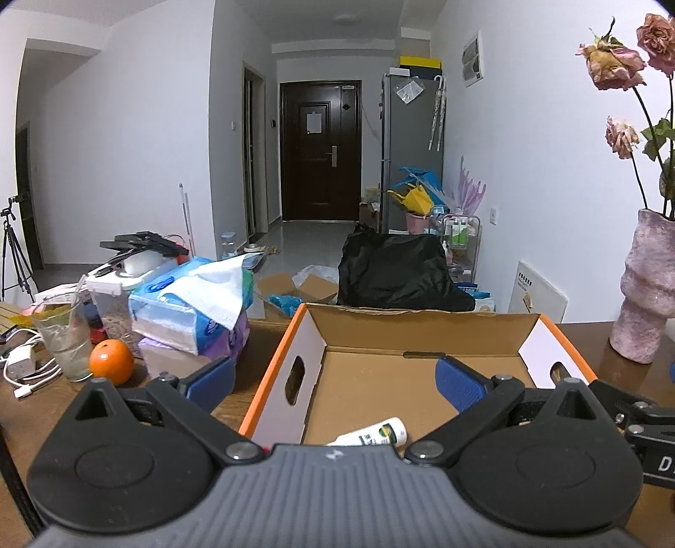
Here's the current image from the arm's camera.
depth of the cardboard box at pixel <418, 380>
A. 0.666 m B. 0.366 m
B.
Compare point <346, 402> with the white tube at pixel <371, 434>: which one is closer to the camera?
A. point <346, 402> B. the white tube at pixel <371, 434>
B.
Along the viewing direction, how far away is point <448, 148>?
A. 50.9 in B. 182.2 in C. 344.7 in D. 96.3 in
D.
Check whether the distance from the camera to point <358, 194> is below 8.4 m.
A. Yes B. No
A.
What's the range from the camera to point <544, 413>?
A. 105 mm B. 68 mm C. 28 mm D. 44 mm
B.
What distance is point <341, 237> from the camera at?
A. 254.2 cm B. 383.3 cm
B.
